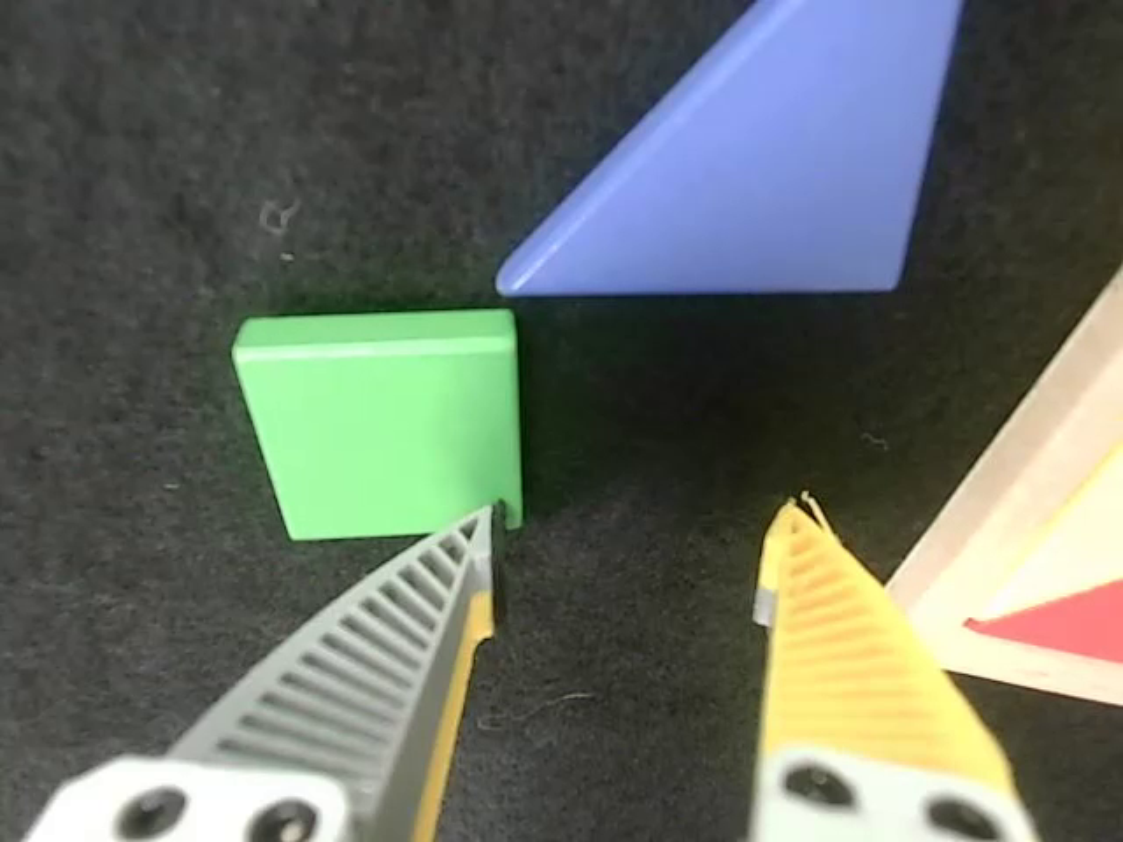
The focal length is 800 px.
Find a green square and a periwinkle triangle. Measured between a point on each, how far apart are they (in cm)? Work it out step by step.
Green square: pixel (378, 423), depth ≈ 10.8 cm
Periwinkle triangle: pixel (755, 176), depth ≈ 8.8 cm
Difference across the image ≈ 5.3 cm
Depth difference = 10.8 - 8.8 = 2.0 cm
Total distance = √(difference across the image² + depth difference²) = √(5.3² + 2.0²) = 5.7 cm
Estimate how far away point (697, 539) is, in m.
0.129
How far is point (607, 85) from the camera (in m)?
0.090
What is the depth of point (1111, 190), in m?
0.096
